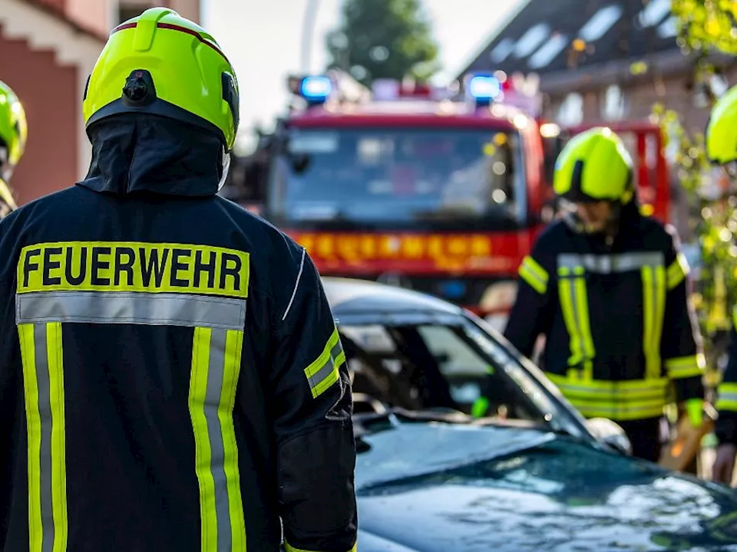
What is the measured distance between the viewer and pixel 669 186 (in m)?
13.2

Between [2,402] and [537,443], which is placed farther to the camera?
[537,443]

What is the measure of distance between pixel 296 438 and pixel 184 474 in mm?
187

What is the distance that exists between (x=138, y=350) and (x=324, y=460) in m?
0.35

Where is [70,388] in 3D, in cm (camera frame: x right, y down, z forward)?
(-48, 18, 213)

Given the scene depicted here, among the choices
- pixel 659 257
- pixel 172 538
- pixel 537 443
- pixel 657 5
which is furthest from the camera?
pixel 657 5

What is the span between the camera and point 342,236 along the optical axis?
918cm

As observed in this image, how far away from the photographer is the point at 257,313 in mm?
2170

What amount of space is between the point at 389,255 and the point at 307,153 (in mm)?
967

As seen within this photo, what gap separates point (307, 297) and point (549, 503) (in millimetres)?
1487

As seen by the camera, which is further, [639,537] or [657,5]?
[657,5]

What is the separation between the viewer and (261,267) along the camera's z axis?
218cm

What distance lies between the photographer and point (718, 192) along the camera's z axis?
749cm

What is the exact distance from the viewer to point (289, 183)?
30.8 feet

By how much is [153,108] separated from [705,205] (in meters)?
5.71

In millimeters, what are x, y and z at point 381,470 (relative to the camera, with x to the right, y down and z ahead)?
(37, 540, 3684)

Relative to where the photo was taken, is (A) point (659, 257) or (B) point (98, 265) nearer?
(B) point (98, 265)

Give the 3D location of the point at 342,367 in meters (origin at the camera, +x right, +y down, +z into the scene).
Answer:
(-0.05, 0.16, 2.27)

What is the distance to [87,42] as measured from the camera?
2002cm

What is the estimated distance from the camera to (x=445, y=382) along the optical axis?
488cm

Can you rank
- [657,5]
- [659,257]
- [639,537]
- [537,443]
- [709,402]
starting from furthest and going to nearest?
[657,5]
[709,402]
[659,257]
[537,443]
[639,537]

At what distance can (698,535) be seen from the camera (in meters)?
3.26

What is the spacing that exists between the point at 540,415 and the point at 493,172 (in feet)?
17.0
